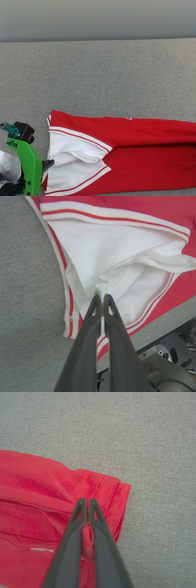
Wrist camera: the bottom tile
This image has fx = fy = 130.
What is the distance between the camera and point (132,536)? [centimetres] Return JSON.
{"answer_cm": 14.8}

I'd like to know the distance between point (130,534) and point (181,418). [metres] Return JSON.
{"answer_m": 0.169}

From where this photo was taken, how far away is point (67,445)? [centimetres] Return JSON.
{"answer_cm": 18.6}

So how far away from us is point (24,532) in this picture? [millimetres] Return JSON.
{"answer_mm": 156}

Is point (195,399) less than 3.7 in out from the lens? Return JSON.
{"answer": false}

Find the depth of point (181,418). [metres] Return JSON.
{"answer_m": 0.189}

